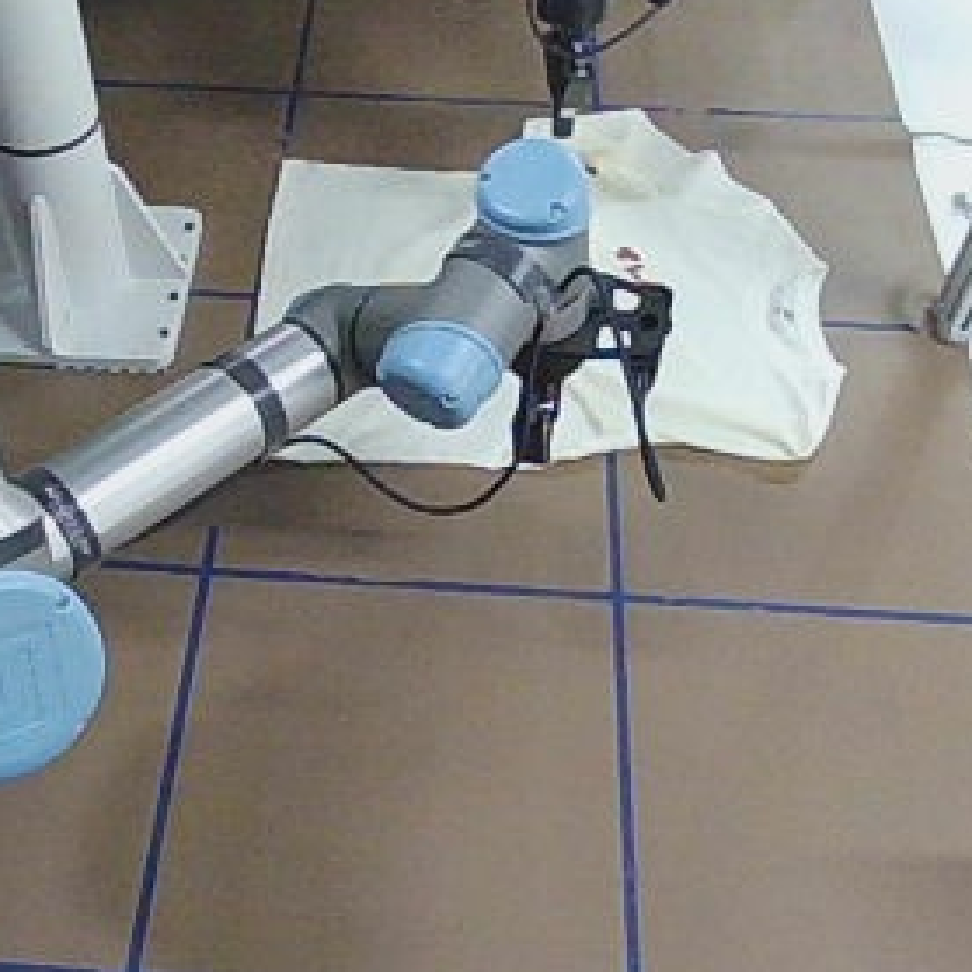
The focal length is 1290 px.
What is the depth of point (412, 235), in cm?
153.9
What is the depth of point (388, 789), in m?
1.117
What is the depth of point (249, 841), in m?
1.088
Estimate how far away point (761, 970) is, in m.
1.027
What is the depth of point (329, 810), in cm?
110.6
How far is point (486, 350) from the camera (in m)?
0.843
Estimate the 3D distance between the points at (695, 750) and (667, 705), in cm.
5.2
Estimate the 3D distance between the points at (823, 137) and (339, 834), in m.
1.147
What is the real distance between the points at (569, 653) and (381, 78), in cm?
94.2
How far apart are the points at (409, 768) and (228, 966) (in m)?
0.232
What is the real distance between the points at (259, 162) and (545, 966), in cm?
108.0
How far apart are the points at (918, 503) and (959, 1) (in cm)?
119.4
